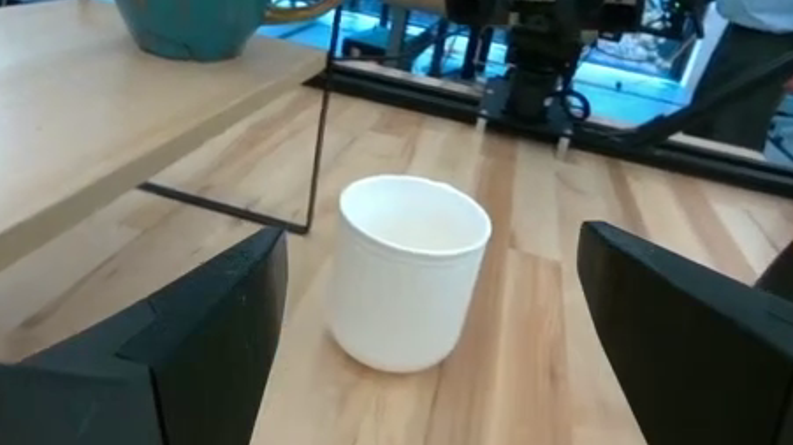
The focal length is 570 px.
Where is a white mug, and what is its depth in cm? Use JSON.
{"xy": [408, 266], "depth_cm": 29.0}
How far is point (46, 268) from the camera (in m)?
0.368
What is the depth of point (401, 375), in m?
0.333
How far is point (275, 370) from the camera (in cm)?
32.2
